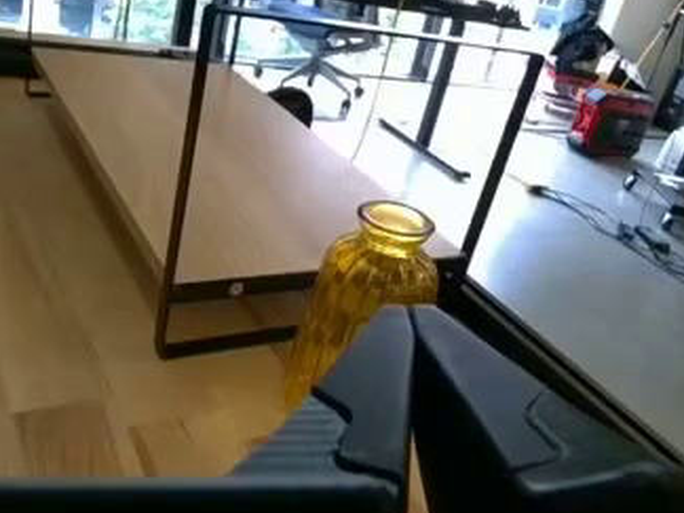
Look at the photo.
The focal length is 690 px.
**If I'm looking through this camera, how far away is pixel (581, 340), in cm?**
I'd estimate 229.7cm.

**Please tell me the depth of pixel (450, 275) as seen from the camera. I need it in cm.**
It's about 44.3cm away.

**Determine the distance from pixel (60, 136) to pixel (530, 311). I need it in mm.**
roughly 2046mm

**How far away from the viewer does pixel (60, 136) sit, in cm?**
It's about 56.9cm away.

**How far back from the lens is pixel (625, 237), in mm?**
Looks like 3184mm.

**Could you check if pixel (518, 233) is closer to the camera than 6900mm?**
yep

